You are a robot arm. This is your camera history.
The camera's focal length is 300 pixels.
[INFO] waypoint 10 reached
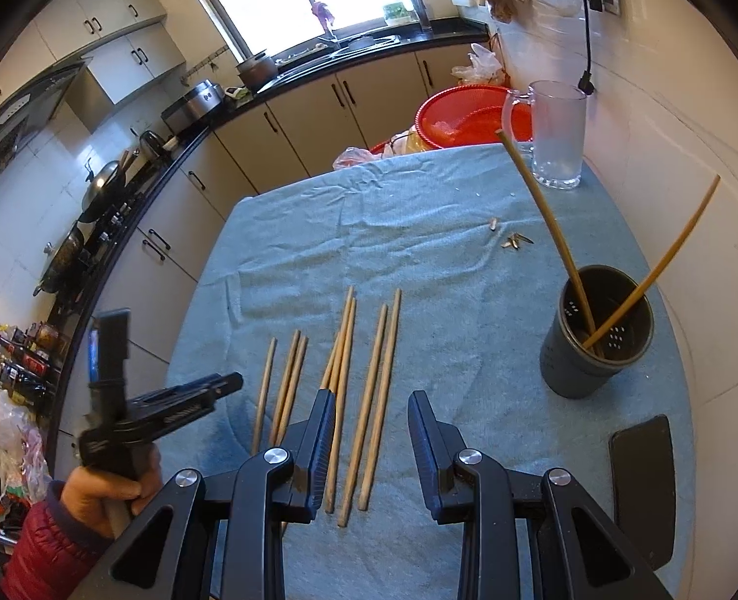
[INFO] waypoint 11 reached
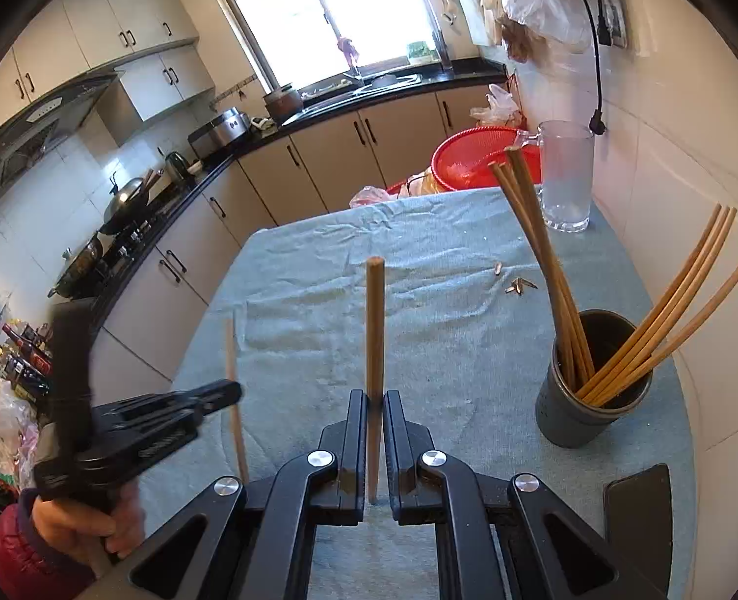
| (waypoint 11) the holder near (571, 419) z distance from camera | 16.4 centimeters. |
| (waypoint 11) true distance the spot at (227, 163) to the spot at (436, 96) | 110.4 centimeters. |
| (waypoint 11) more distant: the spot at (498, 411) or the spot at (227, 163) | The spot at (227, 163). |
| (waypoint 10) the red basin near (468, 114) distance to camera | 75.8 centimeters. |
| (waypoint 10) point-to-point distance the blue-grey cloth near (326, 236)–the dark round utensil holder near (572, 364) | 36.5 centimeters. |
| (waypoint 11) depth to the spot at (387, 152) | 135.7 centimeters. |
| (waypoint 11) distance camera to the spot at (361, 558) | 19.1 centimeters. |
